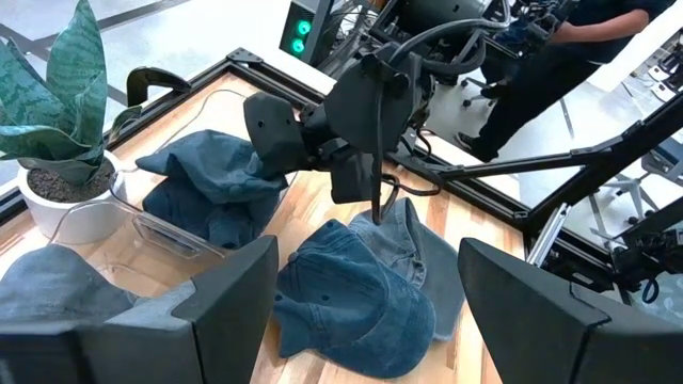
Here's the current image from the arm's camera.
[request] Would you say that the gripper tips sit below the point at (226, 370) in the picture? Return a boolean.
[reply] false
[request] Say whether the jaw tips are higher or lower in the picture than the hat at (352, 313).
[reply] higher
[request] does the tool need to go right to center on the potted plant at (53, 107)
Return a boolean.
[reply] false
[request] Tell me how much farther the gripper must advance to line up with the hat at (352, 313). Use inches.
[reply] around 10in
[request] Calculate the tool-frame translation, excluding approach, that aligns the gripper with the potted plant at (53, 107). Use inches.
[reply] left by 11in; up by 1in
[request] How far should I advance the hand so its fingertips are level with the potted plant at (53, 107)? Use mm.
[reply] around 237mm
